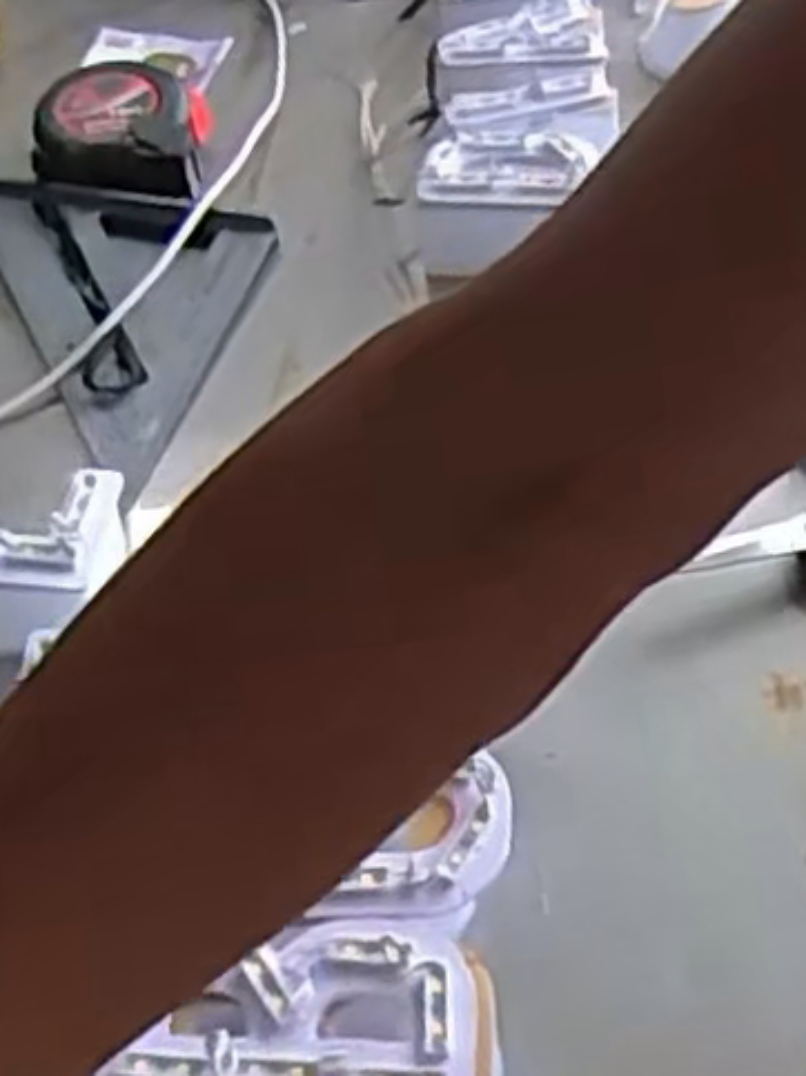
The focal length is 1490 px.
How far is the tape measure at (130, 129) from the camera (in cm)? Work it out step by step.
Opposite edges: (32, 120), (204, 120)
True size ≈ 9.0 cm
Size in the image = 204 - 32 = 172 px
Distance = focal length · true size / size in the image = 1490 · 9.0 / 172 = 78.0 cm
